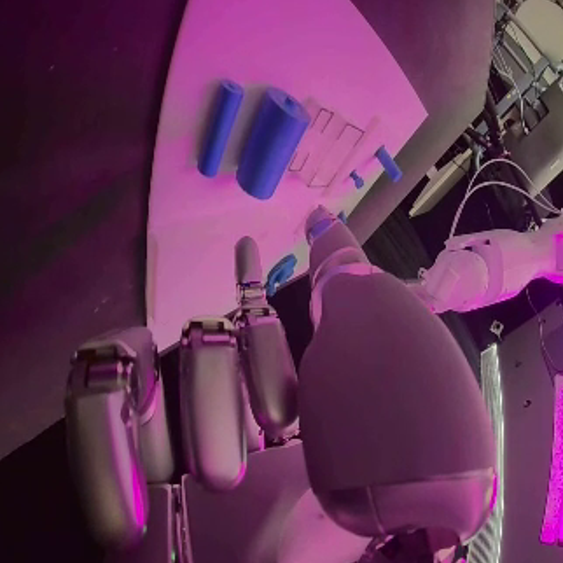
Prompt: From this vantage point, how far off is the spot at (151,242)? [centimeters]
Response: 17.1 centimeters.

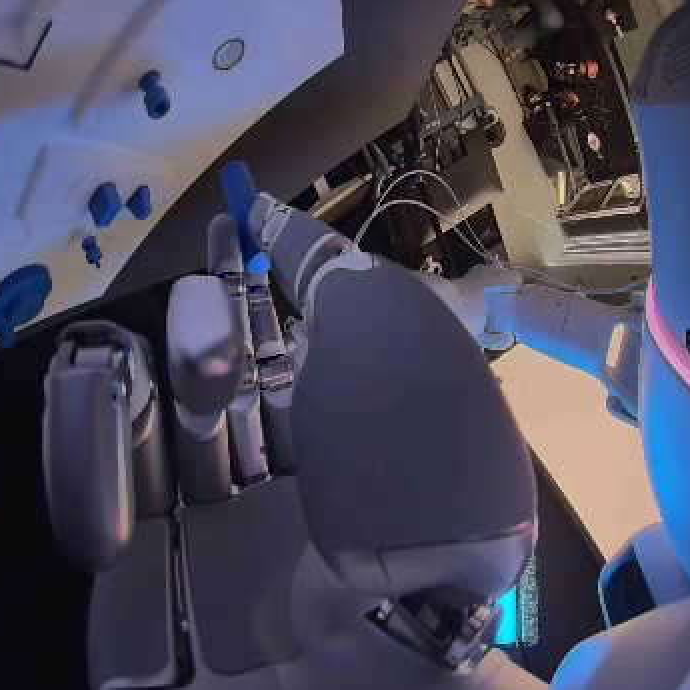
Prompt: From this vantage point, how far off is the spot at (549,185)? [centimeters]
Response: 248.3 centimeters.

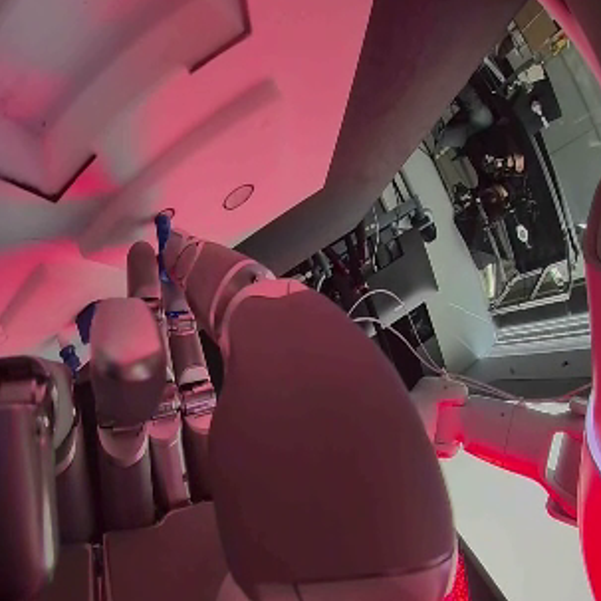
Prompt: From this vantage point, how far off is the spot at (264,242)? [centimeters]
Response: 32.4 centimeters.

